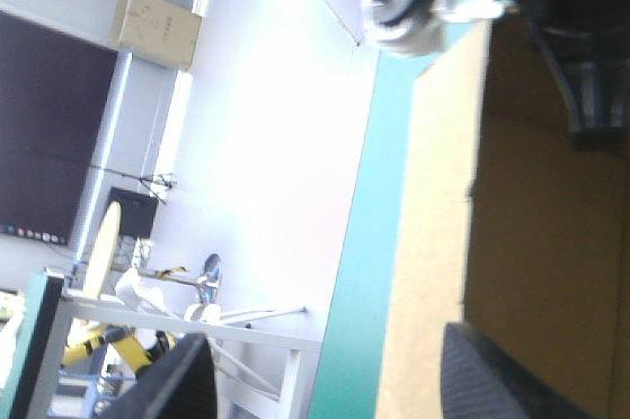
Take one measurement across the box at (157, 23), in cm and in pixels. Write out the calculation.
Physical size ≈ 59.5 cm
Edge pixels: (146, 57), (166, 1)
Apparent size = √((166 − 146)² + (57 − 1)²) = 59 px
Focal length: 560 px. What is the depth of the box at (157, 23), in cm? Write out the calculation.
Depth = focal length × physical size / apparent size = 560 × 59.5 / 59 = 564.7 cm
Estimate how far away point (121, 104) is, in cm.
547.9
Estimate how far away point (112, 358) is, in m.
4.904
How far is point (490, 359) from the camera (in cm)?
9.8
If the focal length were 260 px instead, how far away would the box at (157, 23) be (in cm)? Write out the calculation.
Depth = focal length × physical size / apparent size = 260 × 59.5 / 59 = 262.2 cm
